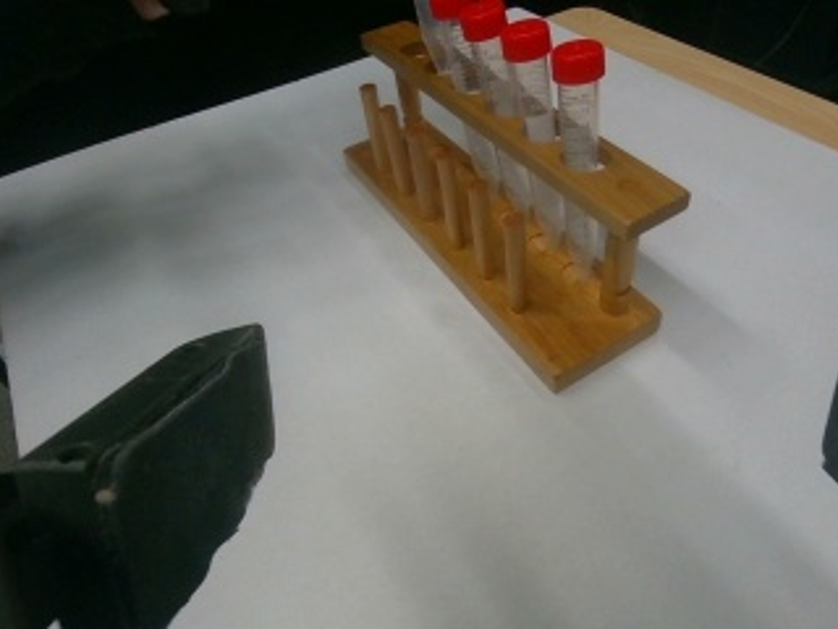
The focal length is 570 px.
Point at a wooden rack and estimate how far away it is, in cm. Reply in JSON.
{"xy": [569, 313], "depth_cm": 28.4}
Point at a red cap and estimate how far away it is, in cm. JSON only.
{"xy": [577, 56], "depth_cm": 21.6}
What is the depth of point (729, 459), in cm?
24.3
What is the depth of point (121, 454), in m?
0.06
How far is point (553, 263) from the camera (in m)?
0.31
